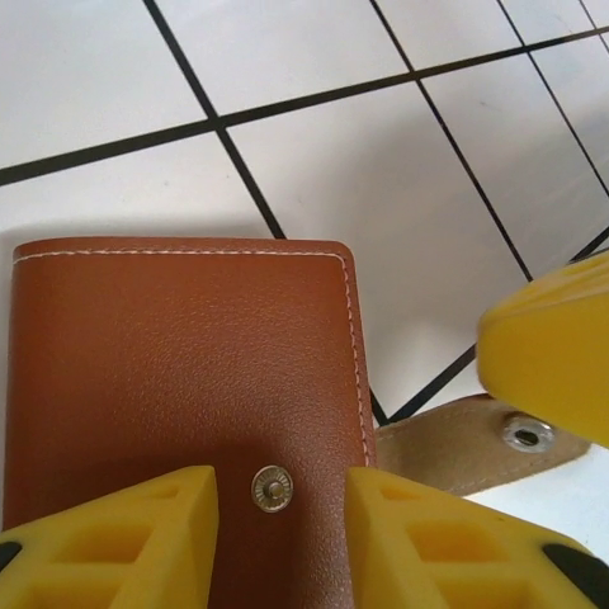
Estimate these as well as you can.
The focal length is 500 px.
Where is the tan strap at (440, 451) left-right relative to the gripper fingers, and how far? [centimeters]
right 3.7
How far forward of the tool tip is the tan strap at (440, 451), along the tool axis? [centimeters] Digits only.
1.8
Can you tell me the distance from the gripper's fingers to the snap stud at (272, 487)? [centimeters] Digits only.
0.5
